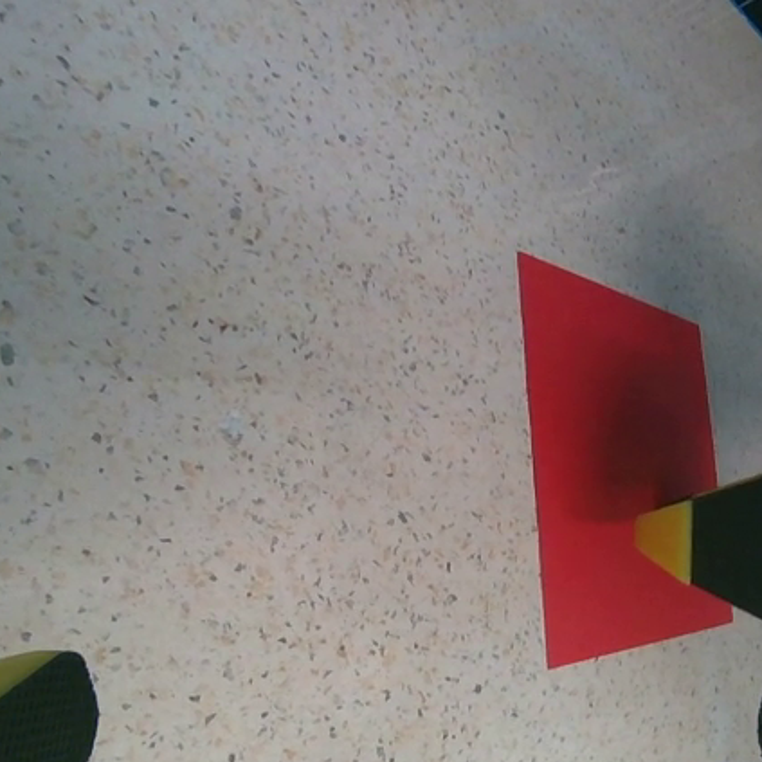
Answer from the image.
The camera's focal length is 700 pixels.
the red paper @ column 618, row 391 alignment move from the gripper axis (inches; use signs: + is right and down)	(+4, +3)
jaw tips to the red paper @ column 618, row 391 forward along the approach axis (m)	0.28
